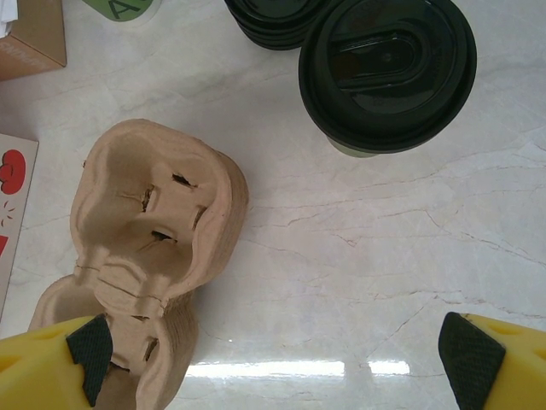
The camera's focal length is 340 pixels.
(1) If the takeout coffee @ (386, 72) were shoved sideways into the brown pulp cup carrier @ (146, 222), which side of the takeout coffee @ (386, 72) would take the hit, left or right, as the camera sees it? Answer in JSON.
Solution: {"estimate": "left"}
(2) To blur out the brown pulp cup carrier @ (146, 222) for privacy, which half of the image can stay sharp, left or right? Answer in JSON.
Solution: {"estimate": "right"}
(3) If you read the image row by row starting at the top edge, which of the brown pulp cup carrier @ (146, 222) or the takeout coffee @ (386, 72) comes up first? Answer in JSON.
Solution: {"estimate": "the takeout coffee"}
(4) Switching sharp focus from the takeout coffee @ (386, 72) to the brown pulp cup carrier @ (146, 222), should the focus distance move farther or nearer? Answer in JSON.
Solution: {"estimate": "farther"}
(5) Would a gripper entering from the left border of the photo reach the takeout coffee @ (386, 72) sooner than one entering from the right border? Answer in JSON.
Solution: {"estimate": "no"}
